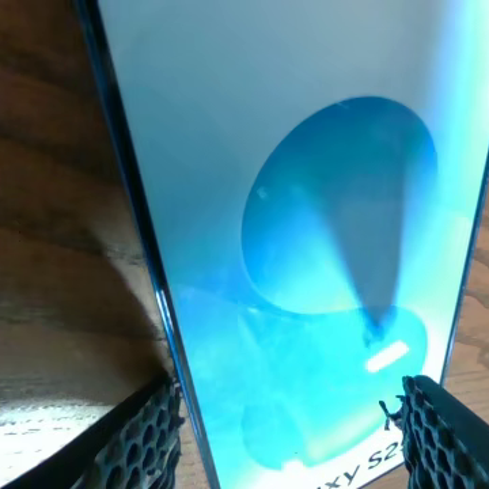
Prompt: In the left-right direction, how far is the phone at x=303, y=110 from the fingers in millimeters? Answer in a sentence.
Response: It comes to 4 millimetres to the right.

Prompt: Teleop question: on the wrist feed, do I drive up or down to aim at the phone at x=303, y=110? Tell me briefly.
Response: Should be up.

